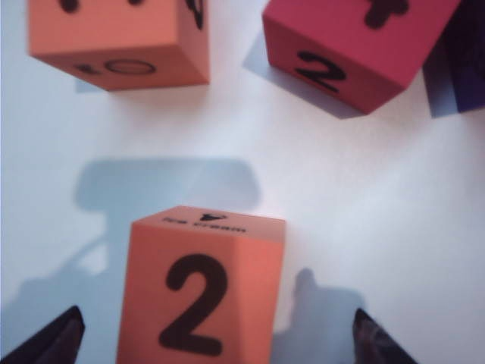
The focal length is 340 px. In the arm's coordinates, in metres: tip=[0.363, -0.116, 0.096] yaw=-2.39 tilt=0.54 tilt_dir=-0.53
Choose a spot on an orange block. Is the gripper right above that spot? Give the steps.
Orange block: at (204, 268)
Spot straight below the gripper: (225, 305)
Gap right in the picture ≈ -0.007 m
Gap up in the picture ≈ 0.010 m
Picture right, in the arm's axes = (cos(yaw), sin(yaw)) = (cos(-2.39), sin(-2.39)) = (-0.731, -0.683)
Picture up, in the arm's axes = (-sin(yaw), cos(yaw)) = (0.683, -0.731)
Move = gap right × picture right + gap up × picture up = -0.007 × (-0.731, -0.683) + 0.010 × (0.683, -0.731) = (0.012, -0.003) m
Goal = tip + move = (0.363, -0.116) + (0.012, -0.003) = (0.375, -0.119) m
Distance to move = √(0.012² + (-0.003)²) = 0.012 m
Lined up (within 0.02 m)? 0.012 < 0.02, so yes
